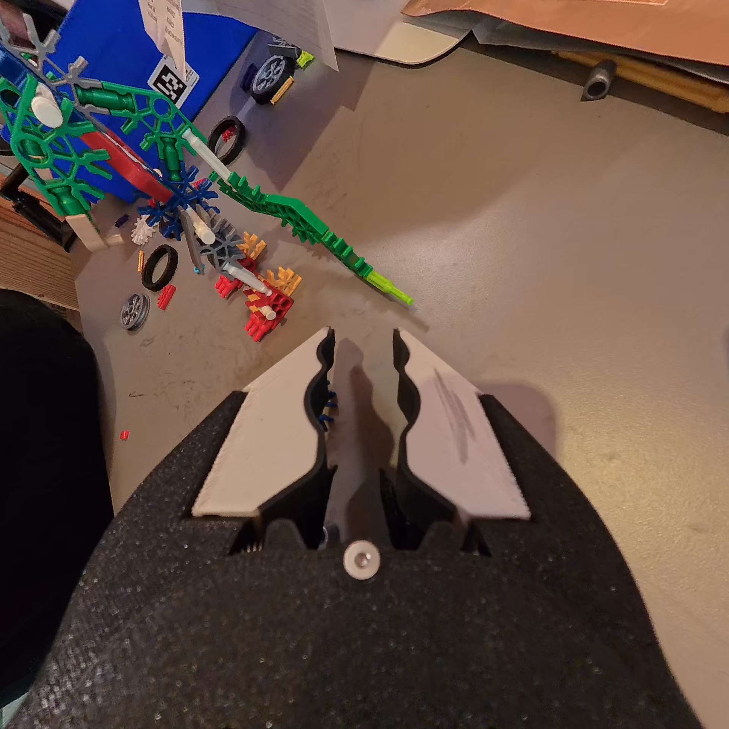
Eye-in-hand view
* **greater camera distance (pixel column 349, row 75, the bare tan table near column 552, row 236):** Pixel column 349, row 75
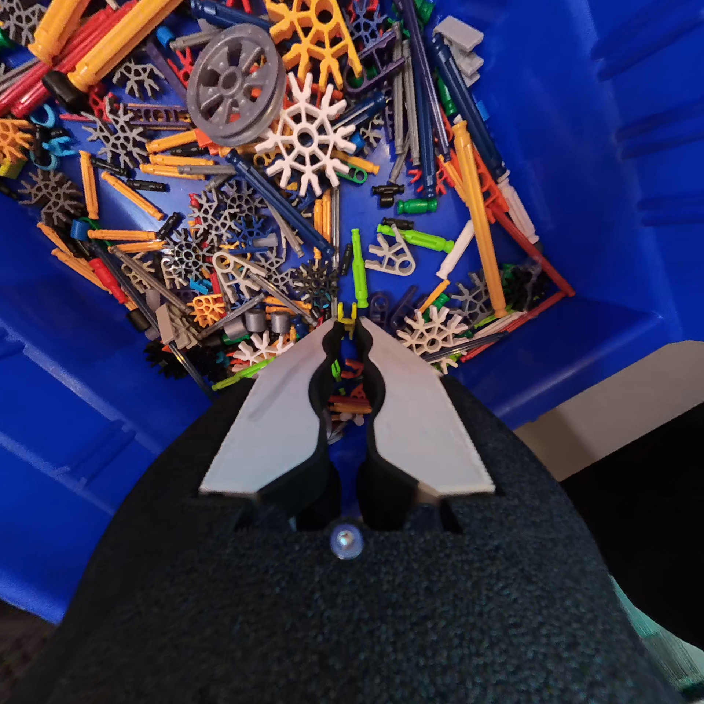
* **greater camera distance (pixel column 660, row 571, the blue bin near column 609, row 190):** Pixel column 660, row 571
